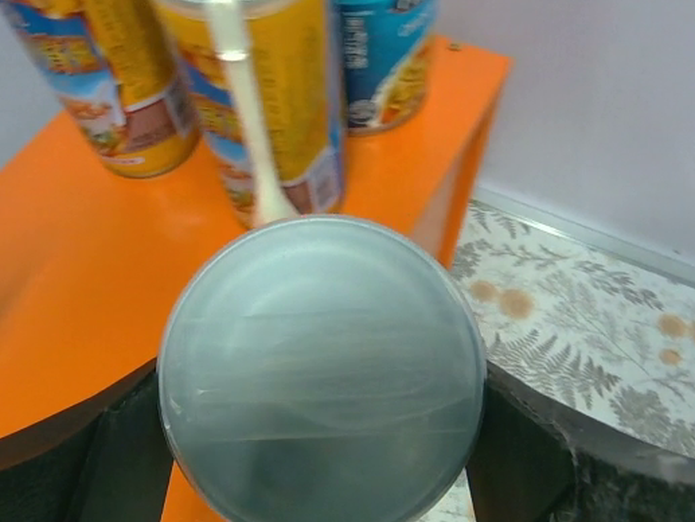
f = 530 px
The picture puts the pale-lidded can at (x=320, y=365) at a depth of eleven centimetres.
In this image, the depth of point (x=109, y=219) is roughly twenty-nine centimetres.
Out of point (x=49, y=186) and point (x=523, y=505), the one further from the camera is point (x=49, y=186).
The estimated distance from the pale-lidded can at (x=320, y=365) to point (x=523, y=505) is five centimetres.
In camera coordinates, point (x=632, y=43) has a depth of forty-nine centimetres.
Given point (x=628, y=240) and point (x=86, y=128), the farther one from the lens is point (x=628, y=240).
The z-distance from the camera to point (x=460, y=480) is fifty-four centimetres.
